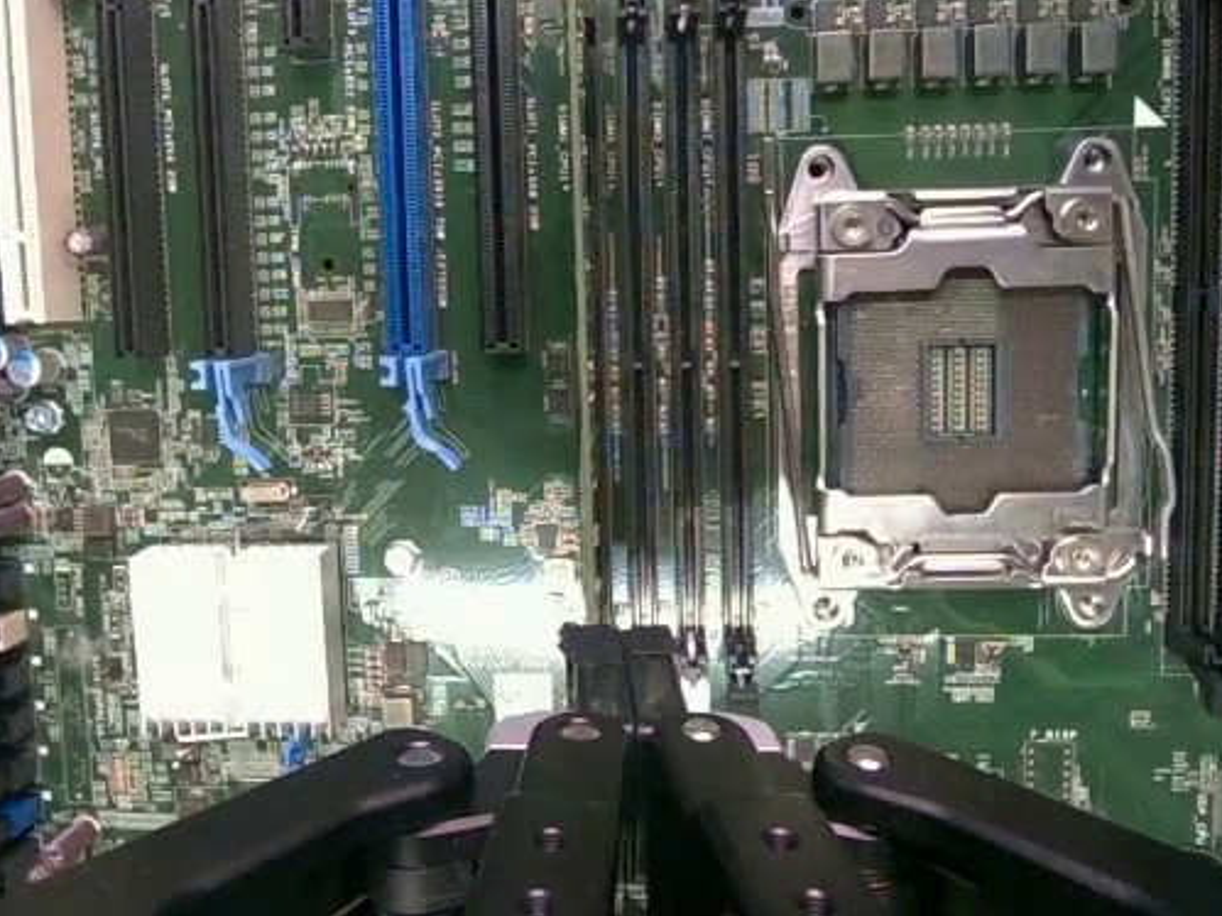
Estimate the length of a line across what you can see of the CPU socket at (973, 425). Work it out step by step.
True size ≈ 8.3 cm
Endpoints: (968, 193), (978, 587)
Apparent size = √((978 − 968)² + (587 − 193)²) = 394 px
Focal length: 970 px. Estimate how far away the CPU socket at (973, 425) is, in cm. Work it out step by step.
Distance = focal length × true size ÷ apparent size = 970 × 8.3 ÷ 394 = 20.4 cm
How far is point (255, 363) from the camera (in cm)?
21.2
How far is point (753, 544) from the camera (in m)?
0.210
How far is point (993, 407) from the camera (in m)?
0.203
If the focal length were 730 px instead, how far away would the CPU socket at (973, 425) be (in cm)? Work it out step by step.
Distance = focal length × true size ÷ apparent size = 730 × 8.3 ÷ 394 = 15.4 cm
